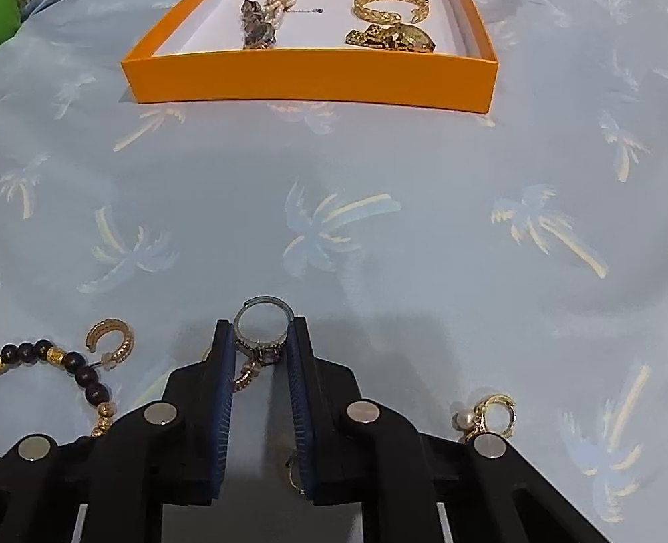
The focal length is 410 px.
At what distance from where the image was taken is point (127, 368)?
124 mm

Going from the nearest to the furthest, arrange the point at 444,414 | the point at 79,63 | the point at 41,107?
the point at 444,414 < the point at 41,107 < the point at 79,63

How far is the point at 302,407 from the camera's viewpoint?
3.26 inches

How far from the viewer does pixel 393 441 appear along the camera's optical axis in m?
0.071

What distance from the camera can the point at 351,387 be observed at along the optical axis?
8.9 cm

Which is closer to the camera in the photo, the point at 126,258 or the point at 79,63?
the point at 126,258

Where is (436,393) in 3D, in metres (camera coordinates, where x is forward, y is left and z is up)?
(0.120, -0.032, -0.037)

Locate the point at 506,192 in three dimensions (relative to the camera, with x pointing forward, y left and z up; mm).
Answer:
(165, -75, 32)

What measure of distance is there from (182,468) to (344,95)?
0.186m

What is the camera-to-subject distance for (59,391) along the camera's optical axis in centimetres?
11.8

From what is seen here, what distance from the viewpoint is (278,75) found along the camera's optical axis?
192 millimetres

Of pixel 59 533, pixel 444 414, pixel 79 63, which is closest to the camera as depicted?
pixel 59 533

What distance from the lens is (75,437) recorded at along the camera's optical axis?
4.30 inches

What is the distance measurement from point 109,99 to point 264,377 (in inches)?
8.29

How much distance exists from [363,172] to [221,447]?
0.423ft

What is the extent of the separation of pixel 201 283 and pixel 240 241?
0.90 inches

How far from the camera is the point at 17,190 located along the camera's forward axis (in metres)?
0.177

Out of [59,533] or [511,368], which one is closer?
[59,533]

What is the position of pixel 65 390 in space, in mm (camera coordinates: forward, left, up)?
(118, 91, -44)

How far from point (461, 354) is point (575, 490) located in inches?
2.42

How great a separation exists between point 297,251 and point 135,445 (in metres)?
0.097

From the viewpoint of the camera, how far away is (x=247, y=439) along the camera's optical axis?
113mm

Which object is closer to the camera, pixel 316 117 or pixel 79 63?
pixel 316 117
